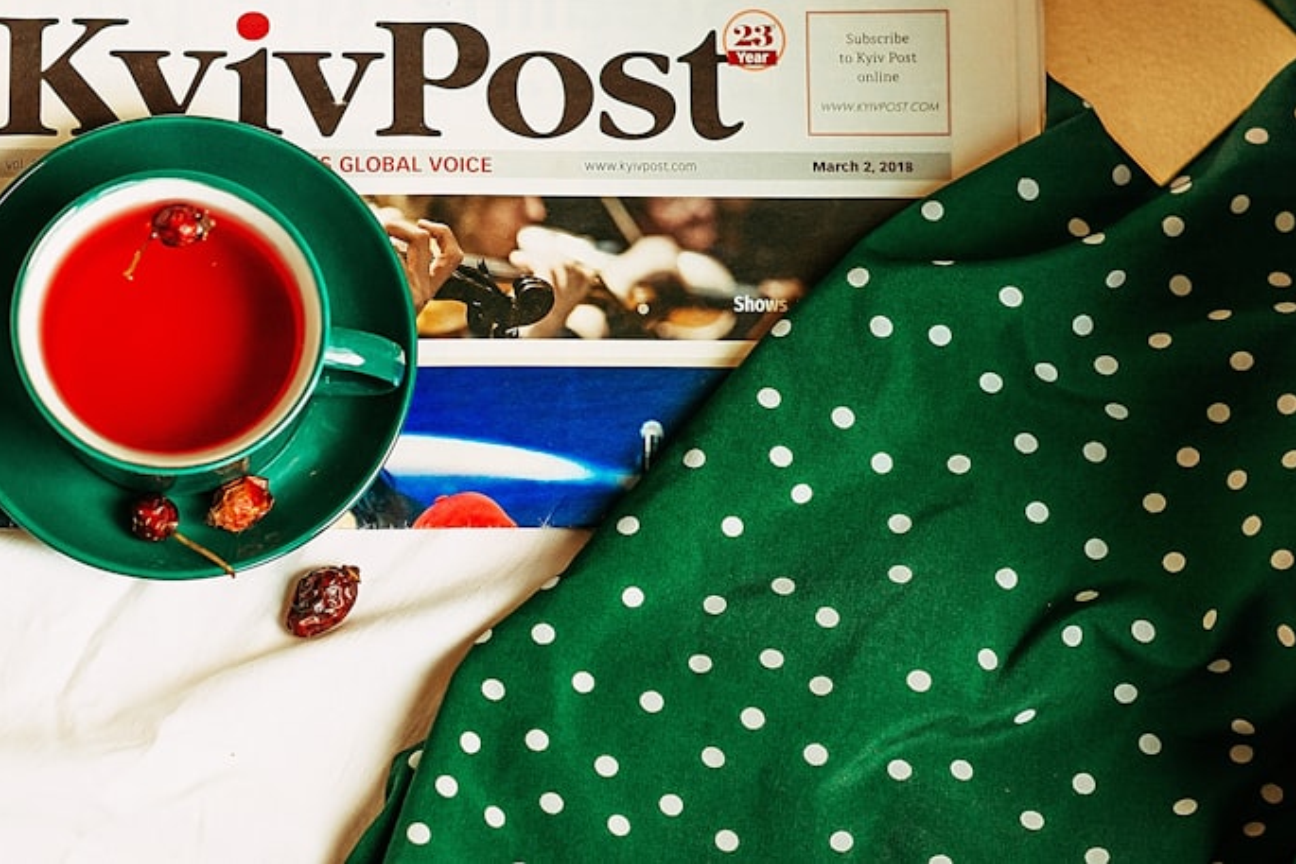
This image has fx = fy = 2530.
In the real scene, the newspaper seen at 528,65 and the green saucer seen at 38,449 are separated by 176 millimeters, point to point.
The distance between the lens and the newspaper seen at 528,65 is 731 millimeters.
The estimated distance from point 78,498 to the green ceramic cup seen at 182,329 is 59 millimeters.
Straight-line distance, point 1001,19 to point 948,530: 148 millimeters.
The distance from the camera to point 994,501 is 705 millimeters.
